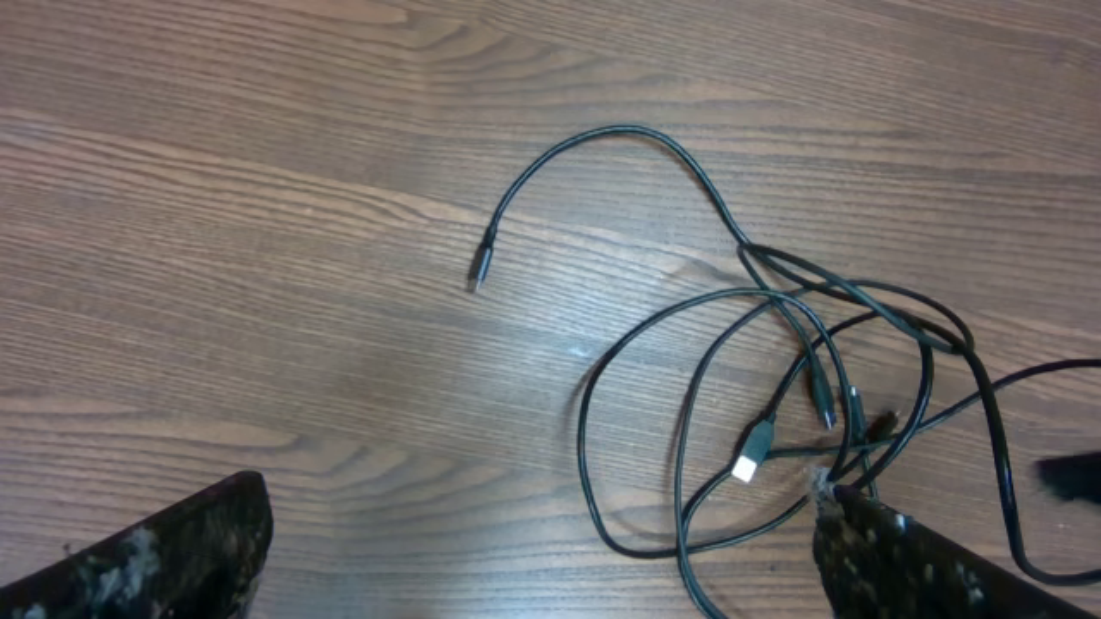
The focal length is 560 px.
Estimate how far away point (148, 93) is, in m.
0.348
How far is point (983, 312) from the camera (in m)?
0.401
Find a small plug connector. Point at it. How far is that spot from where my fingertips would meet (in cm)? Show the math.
Where the fingertips would meet: pixel (546, 508), depth ≈ 9.5 cm
Small plug connector: pixel (754, 446), depth ≈ 36.6 cm
Ahead = object depth − fingertip depth = 36.6 − 9.5 = 27.1 cm
Right of the fingertips ≈ 13.3 cm
Down from the fingertips ≈ 5.5 cm
Straight-line distance = √(ahead² + right² + down²) = √(27.1² + 13.3² + 5.5²) = 30.7 cm
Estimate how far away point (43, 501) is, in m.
0.326
